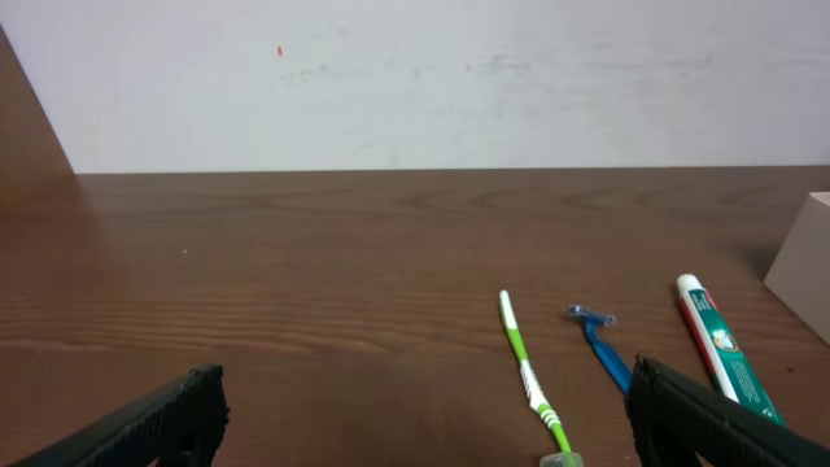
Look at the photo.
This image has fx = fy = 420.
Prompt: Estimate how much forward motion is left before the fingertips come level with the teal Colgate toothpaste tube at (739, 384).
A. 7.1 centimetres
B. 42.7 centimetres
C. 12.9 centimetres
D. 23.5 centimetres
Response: C

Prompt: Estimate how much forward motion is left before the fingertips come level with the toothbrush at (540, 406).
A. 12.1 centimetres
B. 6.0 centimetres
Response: A

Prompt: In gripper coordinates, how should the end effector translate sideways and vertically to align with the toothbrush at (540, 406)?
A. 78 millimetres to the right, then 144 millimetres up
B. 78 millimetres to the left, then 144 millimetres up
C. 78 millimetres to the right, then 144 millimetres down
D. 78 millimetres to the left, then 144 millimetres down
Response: C

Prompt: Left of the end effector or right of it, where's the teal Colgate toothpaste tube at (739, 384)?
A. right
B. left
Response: A

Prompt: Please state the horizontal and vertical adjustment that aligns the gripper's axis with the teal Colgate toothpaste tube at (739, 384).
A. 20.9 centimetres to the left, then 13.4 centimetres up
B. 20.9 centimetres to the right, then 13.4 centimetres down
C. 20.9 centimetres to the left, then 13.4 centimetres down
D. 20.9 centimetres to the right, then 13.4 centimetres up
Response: B

